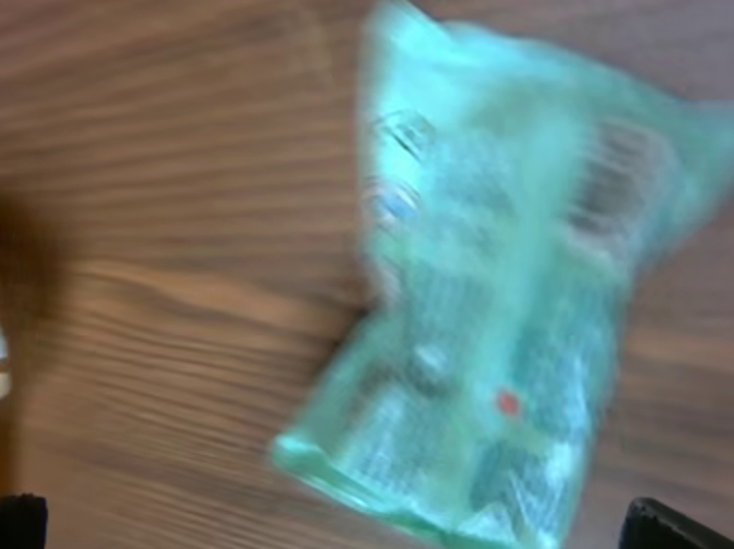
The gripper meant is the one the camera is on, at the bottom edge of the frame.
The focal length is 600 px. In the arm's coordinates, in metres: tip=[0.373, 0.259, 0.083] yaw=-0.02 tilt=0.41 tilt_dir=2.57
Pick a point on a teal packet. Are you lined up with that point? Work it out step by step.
Teal packet: pixel (517, 297)
Spot straight below the gripper: (422, 382)
Gap right in the image ≈ 0.023 m
Gap up in the image ≈ 0.024 m
Image right, in the arm's axes = (cos(yaw), sin(yaw)) = (cos(-0.02), sin(-0.02)) = (1.000, -0.020)
Image up, in the arm's axes = (-sin(yaw), cos(yaw)) = (0.020, 1.000)
Move = gap right * image right + gap up * image up = 0.023 * (1.000, -0.020) + 0.024 * (0.020, 1.000) = (0.023, 0.024) m
New position = tip + move = (0.373, 0.259) + (0.023, 0.024) = (0.396, 0.283) m
Distance to move = sqrt(0.023^2 + 0.024^2) = 0.033 m
Lined up (within 0.02 m)? 0.033 >= 0.02, so no
